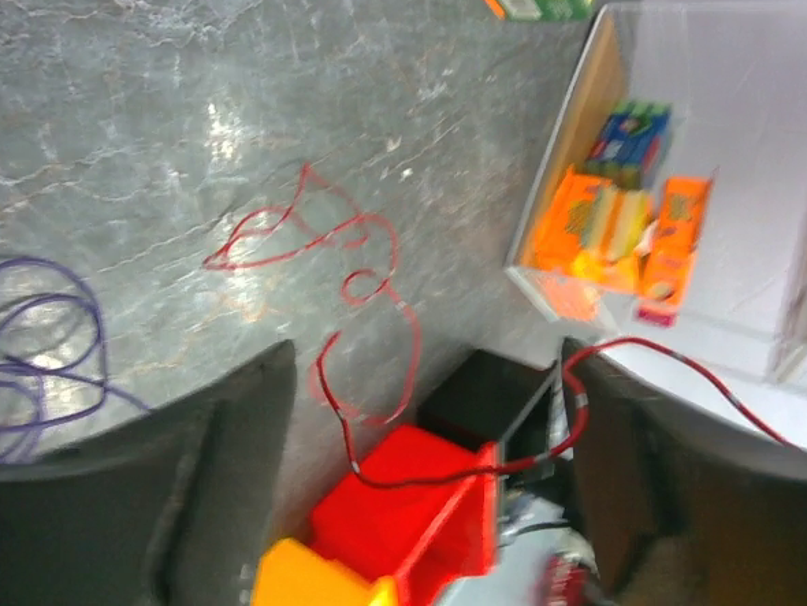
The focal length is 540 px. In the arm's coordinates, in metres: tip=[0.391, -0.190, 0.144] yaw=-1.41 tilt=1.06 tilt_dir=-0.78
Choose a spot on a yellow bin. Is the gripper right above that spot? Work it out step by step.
Yellow bin: at (296, 577)
Spot straight below the gripper: (159, 267)
Gap right in the picture ≈ 0.036 m
Gap up in the picture ≈ -0.191 m
Picture right, in the arm's axes = (cos(yaw), sin(yaw)) = (cos(-1.41), sin(-1.41)) = (0.160, -0.987)
Picture up, in the arm's axes = (-sin(yaw), cos(yaw)) = (0.987, 0.160)
Move = gap right × picture right + gap up × picture up = 0.036 × (0.160, -0.987) + (-0.191) × (0.987, 0.160) = (-0.183, -0.066) m
New position = tip + move = (0.391, -0.190) + (-0.183, -0.066) = (0.208, -0.256) m
Distance to move = √((-0.183)² + (-0.066)²) = 0.195 m
Lined up (within 0.02 m)? 0.195 ≥ 0.02, so no
